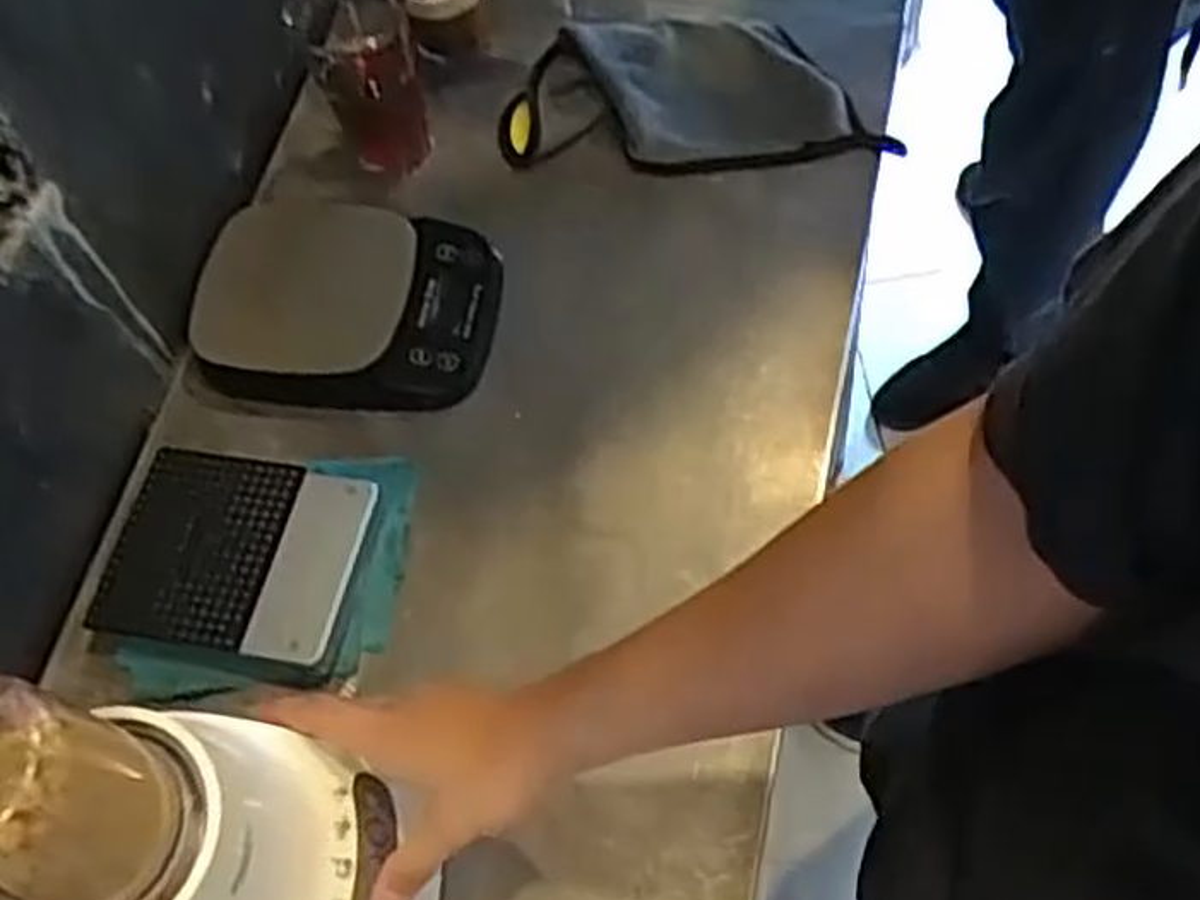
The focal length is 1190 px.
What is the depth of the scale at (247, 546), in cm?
73.5
